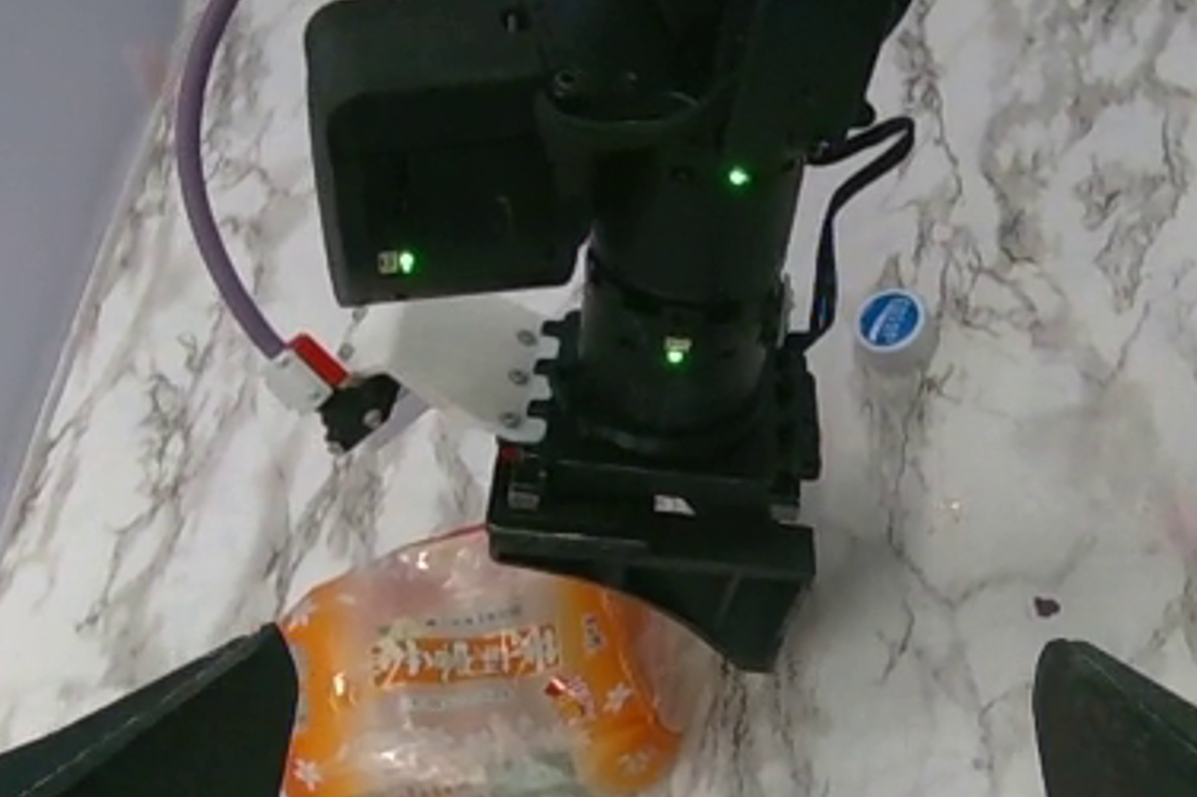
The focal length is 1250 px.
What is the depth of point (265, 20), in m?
0.795
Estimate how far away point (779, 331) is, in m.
0.366
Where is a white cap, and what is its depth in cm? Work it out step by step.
Position in the image: (893, 325)
Edges: (895, 287), (895, 373)
Span in pixels = 373 − 287 = 86 px
Physical span ≈ 3.5 cm
Depth = focal length × physical span ÷ span in pixels = 1250 × 3.5 ÷ 86 = 50.9 cm
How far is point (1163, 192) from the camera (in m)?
0.489
